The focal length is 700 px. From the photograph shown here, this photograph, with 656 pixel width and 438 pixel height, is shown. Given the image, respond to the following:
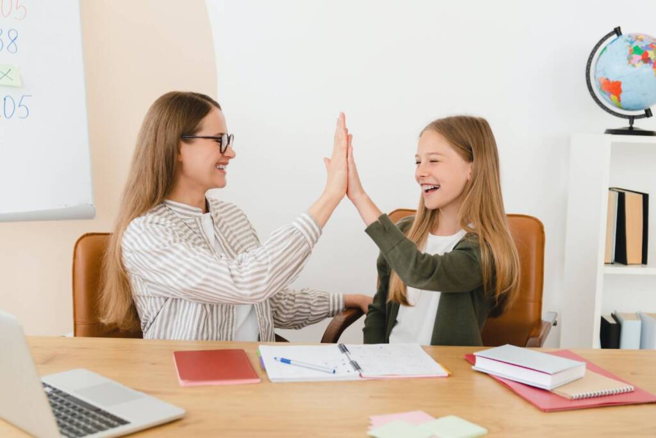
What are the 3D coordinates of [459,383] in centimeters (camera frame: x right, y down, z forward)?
(27, 34, 145)

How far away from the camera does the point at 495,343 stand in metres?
2.37

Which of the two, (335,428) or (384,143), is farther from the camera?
(384,143)

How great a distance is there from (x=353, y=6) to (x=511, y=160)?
3.01 feet

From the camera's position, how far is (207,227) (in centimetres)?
213

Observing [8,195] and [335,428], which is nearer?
[335,428]

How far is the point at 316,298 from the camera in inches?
92.3

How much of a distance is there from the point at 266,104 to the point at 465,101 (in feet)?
2.72

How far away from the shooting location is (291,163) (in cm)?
295

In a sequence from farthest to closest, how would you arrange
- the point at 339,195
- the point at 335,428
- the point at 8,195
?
the point at 8,195, the point at 339,195, the point at 335,428

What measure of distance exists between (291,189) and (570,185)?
1126mm

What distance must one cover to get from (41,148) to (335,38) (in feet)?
4.06

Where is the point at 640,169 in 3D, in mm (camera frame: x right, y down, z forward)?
(1312, -207, 2957)

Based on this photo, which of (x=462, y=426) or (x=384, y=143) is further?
(x=384, y=143)

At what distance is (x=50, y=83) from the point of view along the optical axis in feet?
8.75

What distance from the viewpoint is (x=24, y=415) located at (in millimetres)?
1139

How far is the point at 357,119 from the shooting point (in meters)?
2.94

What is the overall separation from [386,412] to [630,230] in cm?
186

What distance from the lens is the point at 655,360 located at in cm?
166

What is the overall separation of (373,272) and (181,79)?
1135 millimetres

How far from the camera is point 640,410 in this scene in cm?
134

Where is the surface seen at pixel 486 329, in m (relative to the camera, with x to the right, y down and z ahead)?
(0.53, 0.37, 2.37)

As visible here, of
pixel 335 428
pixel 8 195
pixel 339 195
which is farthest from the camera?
pixel 8 195
